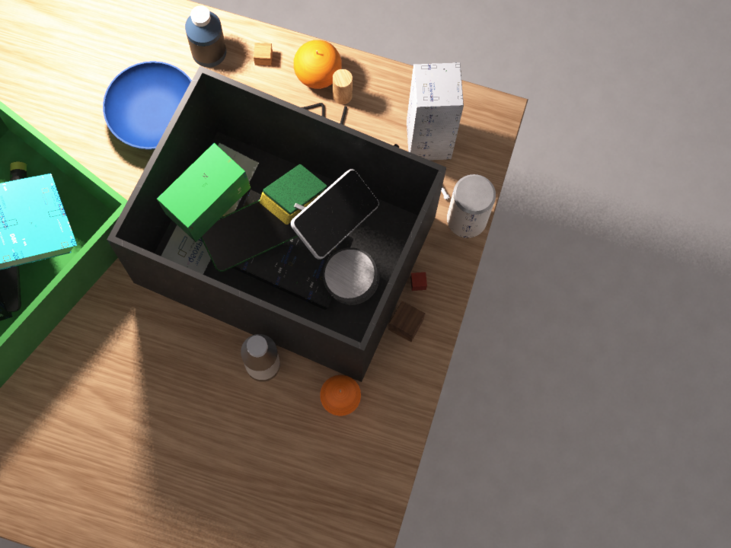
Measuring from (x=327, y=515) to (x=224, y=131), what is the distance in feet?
2.129

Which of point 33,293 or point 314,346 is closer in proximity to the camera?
point 314,346

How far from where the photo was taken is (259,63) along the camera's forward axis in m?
1.962

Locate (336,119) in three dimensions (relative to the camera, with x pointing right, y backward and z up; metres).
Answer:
(-0.049, -1.943, 0.259)

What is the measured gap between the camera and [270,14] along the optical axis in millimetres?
2889

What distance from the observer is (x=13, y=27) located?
1.982m

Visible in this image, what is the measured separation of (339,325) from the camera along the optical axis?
72.34 inches

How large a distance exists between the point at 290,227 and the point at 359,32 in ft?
4.056

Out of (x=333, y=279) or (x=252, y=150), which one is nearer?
(x=333, y=279)

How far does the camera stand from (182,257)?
5.841ft

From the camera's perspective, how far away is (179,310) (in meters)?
1.843

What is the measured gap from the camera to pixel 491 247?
2.723 m

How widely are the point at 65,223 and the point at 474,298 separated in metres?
1.168

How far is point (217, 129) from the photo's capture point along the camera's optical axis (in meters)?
1.918

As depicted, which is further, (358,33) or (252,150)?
(358,33)

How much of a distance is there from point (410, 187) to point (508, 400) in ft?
3.149

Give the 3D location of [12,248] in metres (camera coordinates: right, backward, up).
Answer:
(-0.525, -1.719, 0.038)
